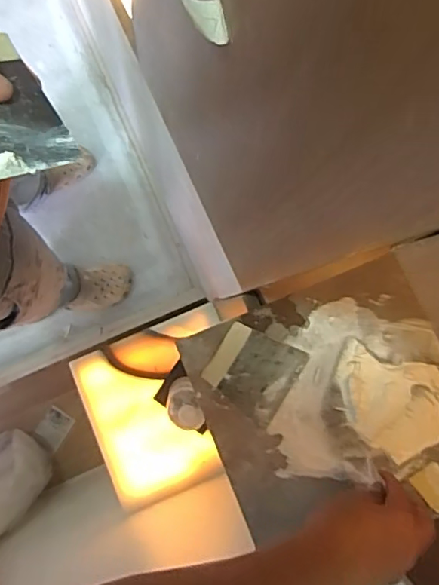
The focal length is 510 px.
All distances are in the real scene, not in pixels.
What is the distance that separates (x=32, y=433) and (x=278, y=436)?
56.17 inches

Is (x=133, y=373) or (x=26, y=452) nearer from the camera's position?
(x=133, y=373)

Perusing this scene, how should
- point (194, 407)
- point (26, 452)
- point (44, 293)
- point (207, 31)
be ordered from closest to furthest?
point (207, 31)
point (44, 293)
point (194, 407)
point (26, 452)

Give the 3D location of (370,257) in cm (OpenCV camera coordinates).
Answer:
(19.4, -5.0, 69.7)

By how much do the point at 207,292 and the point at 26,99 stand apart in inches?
47.15

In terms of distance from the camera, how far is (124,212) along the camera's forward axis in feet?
4.910

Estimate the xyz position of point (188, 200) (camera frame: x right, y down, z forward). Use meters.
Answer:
(-0.094, -0.270, 1.470)

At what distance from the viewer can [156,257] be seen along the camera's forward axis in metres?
1.497

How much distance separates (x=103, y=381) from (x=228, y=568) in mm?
853

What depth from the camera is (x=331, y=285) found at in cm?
69.5

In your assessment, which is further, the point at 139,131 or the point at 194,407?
the point at 139,131

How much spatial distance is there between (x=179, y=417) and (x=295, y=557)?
560 mm

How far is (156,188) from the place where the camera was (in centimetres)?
148.9

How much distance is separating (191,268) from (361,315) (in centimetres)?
82.6

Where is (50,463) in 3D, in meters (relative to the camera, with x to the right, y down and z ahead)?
(-0.597, 0.587, 1.840)

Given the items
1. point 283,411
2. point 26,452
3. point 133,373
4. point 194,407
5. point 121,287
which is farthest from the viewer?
point 26,452

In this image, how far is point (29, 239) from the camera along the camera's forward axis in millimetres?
652

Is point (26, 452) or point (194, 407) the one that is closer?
point (194, 407)

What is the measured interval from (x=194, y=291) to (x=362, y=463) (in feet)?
2.807

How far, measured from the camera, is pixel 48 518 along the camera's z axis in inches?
58.59

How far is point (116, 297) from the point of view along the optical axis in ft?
4.815

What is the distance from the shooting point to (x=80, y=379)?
49.47 inches

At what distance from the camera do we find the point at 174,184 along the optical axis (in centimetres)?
147.6
